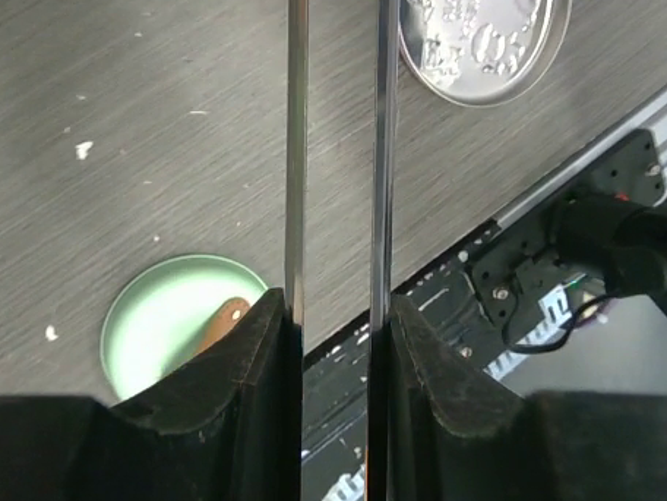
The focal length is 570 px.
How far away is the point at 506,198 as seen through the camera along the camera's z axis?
43.3cm

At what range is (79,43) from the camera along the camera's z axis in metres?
0.29

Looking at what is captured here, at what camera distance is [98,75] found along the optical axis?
0.30 meters

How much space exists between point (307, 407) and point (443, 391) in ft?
1.13

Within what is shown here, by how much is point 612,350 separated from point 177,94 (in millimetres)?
447

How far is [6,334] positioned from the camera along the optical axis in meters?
0.32

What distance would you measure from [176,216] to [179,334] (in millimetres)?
69

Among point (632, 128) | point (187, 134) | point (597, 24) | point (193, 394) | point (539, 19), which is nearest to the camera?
point (193, 394)

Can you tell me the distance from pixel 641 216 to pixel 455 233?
0.405 feet

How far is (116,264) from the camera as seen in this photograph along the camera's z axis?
0.33m

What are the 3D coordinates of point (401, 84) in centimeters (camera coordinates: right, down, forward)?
(4.4, -10.8, 37.1)

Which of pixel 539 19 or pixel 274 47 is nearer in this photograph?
pixel 274 47

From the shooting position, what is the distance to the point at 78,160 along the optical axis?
0.31m

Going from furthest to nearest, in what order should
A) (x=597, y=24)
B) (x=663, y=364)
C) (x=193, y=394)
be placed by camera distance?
(x=663, y=364) > (x=597, y=24) > (x=193, y=394)

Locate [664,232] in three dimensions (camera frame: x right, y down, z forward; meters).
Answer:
(0.202, -0.011, 0.345)

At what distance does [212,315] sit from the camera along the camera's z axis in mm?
337

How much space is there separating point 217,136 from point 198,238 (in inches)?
2.42

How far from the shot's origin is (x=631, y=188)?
47.0cm

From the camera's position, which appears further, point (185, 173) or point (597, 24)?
point (597, 24)

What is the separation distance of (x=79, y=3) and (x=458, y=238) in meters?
0.28

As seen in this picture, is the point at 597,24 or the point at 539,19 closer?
the point at 539,19

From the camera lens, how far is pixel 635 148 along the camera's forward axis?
45.9 centimetres

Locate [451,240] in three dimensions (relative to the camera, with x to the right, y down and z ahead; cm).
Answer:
(8.7, -0.7, 42.3)
